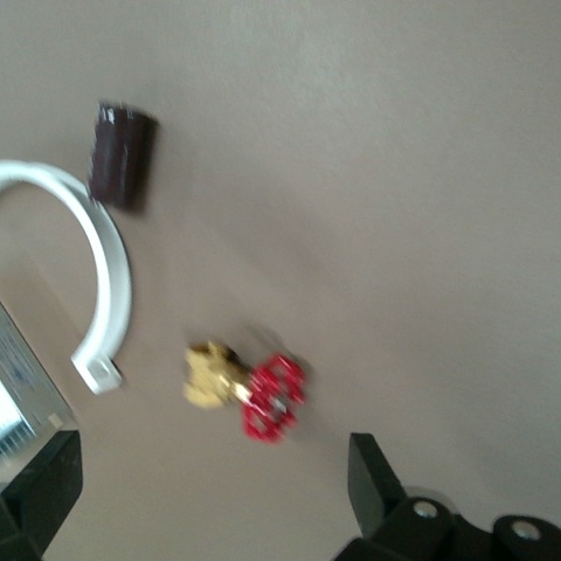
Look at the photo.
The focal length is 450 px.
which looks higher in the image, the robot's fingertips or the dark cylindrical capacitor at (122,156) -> The dark cylindrical capacitor at (122,156) is higher in the image.
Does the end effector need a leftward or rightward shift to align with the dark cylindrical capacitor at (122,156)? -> Left!
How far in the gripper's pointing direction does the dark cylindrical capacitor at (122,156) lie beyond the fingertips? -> Something like 12.3 centimetres.
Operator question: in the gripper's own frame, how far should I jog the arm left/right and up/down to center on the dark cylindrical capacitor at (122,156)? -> You'd move 6.4 centimetres left and 13.1 centimetres up.
